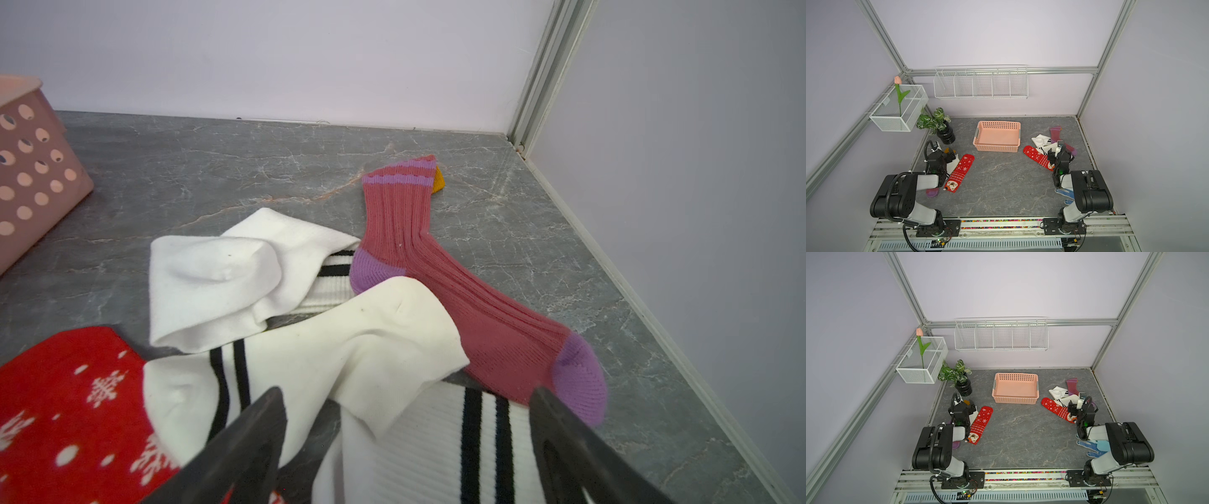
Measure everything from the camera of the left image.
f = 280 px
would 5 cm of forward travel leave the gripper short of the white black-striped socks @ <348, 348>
yes

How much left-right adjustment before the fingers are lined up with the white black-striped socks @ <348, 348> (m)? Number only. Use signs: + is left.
0.034

